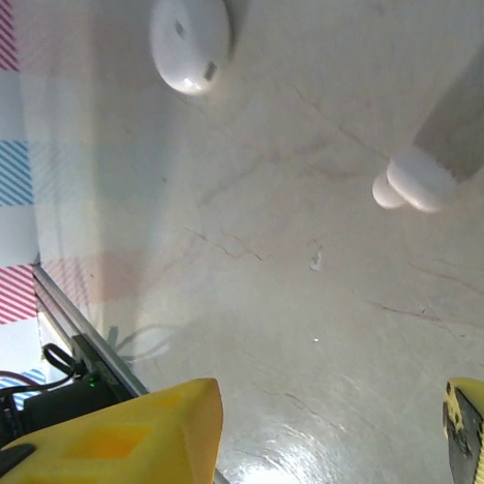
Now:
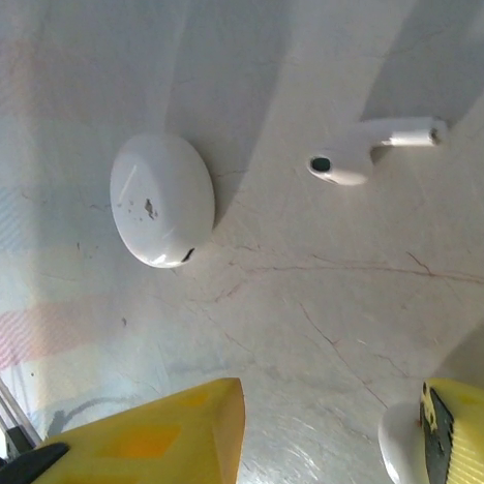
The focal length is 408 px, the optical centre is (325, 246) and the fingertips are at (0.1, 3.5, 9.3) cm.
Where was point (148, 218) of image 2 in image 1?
[178, 37]
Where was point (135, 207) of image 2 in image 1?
[169, 33]
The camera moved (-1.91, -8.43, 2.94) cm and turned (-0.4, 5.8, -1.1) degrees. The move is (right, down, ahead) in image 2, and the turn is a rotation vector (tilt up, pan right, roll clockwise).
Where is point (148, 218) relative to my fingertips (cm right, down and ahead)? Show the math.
In image 1: (178, 37)
Lens distortion: small
Without the rotation = (178, 37) rotated by (0.4, -5.8, 1.1) degrees = (133, 21)
Shift in y = 21 - 218 = -197 px
Pixels from centre = 21 - 246 = -225 px
Depth = (focal length · move down - pixels from centre · move ahead) / shift = (408 · (-8.43) - (-225) · 2.94) / (-197) = (-3439.44 - (-661.5)) / (-197) = -2777.94 / (-197) = 14.1 cm
Right of the camera = (x - centre x) · depth / focal length = (148 - 325) · 14.1 / 408 = -6.1 cm
Down from the camera = (y - centre y) · depth / focal length = (218 - 246) · 14.1 / 408 = -1.0 cm
Offset = (right, down, depth) - fingertips = (-6.1, -1.0, 14.1) - (0.1, 3.5, 9.3) = (-6.2, -4.5, 4.8) cm
Is that point where the fingertips would close? no
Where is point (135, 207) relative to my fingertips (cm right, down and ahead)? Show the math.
In image 1: (169, 33)
Lens distortion: small
Without the rotation = (169, 33) rotated by (0.4, -5.8, 1.1) degrees = (123, 16)
Shift in y = 16 - 207 = -191 px
Pixels from centre = 16 - 246 = -230 px
Depth = (focal length · move down - pixels from centre · move ahead) / shift = (408 · (-8.43) - (-230) · 2.94) / (-191) = (-3439.44 - (-676.2)) / (-191) = -2763.24 / (-191) = 14.5 cm
Right of the camera = (x - centre x) · depth / focal length = (135 - 325) · 14.5 / 408 = -6.8 cm
Down from the camera = (y - centre y) · depth / focal length = (207 - 246) · 14.5 / 408 = -1.4 cm
Offset = (right, down, depth) - fingertips = (-6.8, -1.4, 14.5) - (0.1, 3.5, 9.3) = (-6.9, -4.9, 5.2) cm
Is that point where the fingertips would close? no
